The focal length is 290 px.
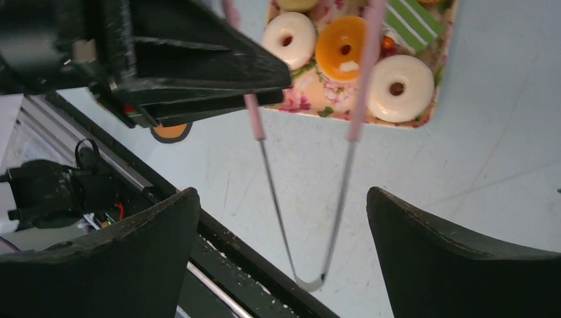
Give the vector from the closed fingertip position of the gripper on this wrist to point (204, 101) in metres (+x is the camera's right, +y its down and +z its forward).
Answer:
(-0.046, -0.052, 0.020)

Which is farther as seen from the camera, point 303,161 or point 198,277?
point 198,277

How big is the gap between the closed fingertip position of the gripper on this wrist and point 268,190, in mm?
237

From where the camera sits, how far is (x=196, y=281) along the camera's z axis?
42.7 centimetres

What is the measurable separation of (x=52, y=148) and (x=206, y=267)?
0.398 m

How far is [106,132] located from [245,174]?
28.2 cm

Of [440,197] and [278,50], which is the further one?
[278,50]

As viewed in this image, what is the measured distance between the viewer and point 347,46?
12.18 inches

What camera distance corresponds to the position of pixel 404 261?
0.337 feet

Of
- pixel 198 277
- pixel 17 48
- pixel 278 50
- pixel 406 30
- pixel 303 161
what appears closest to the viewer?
pixel 17 48

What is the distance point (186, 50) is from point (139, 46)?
21 millimetres

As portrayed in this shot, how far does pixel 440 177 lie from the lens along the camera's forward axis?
30.9 centimetres

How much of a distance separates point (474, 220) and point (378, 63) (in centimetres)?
19.5

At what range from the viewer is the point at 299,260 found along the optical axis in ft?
1.212

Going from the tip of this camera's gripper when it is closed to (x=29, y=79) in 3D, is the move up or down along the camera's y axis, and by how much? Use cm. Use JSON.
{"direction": "up", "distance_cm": 5.7}

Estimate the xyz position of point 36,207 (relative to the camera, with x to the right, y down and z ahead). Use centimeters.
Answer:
(-30.5, 6.0, 34.9)

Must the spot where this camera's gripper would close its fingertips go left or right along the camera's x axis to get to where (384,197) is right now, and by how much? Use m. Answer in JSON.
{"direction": "right", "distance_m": 0.045}

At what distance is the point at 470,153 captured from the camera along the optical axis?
0.298 m

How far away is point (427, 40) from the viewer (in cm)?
28.4

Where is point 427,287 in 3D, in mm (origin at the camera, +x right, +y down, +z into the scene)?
(44, 39, 86)

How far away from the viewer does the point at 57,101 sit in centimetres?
54.7

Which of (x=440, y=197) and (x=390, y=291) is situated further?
(x=440, y=197)

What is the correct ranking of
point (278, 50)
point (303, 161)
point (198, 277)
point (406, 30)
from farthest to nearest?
point (198, 277), point (303, 161), point (278, 50), point (406, 30)

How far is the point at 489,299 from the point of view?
0.199 feet

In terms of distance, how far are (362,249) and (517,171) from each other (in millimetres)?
180

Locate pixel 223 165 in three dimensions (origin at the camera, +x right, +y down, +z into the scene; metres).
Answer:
(-0.086, 0.009, 0.410)

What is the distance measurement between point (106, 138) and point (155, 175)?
126 millimetres
